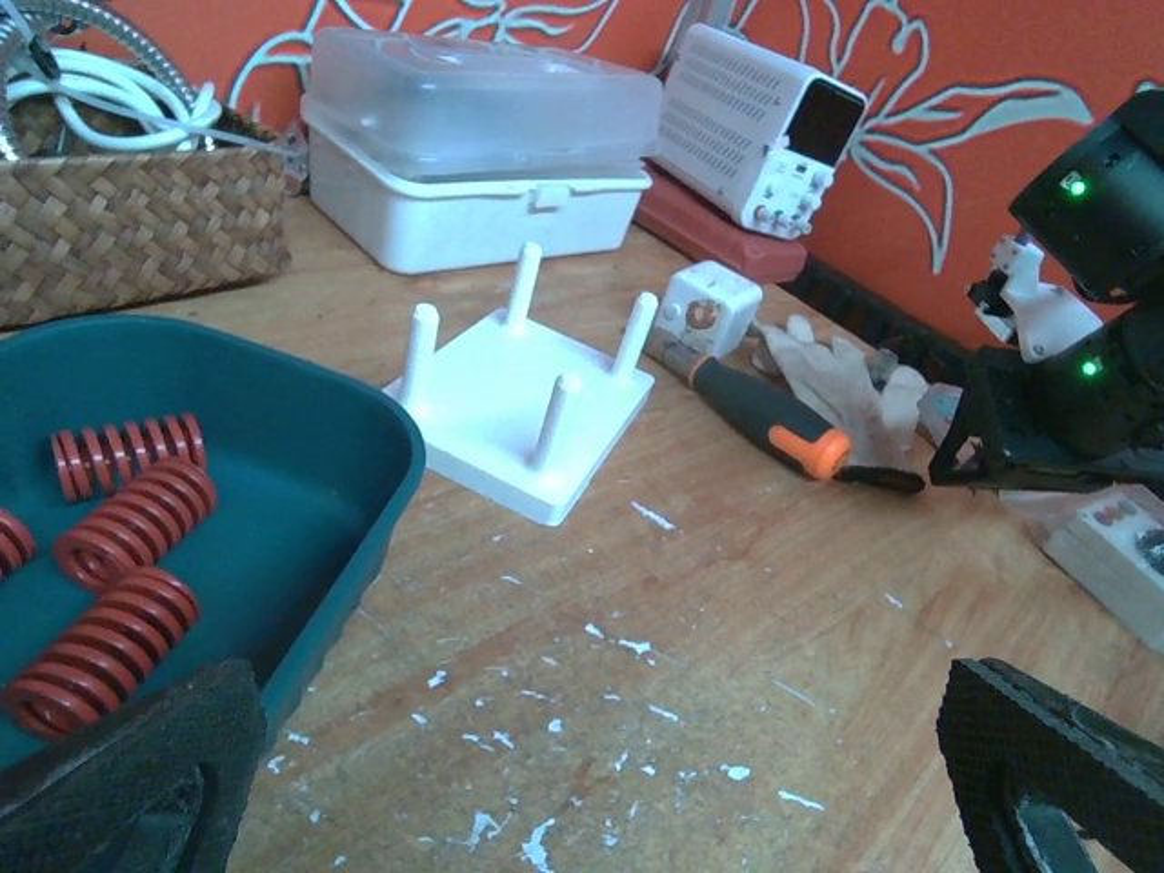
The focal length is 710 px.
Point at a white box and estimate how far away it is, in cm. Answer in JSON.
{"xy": [413, 226], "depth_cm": 49.1}
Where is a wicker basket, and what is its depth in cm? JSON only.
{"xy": [102, 231], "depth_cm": 35.7}
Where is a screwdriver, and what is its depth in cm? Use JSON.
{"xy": [761, 410], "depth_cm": 46.3}
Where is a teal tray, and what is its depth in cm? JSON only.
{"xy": [317, 455], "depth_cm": 31.7}
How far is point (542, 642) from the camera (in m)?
0.304
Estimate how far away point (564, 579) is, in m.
0.335
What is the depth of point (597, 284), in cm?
60.2
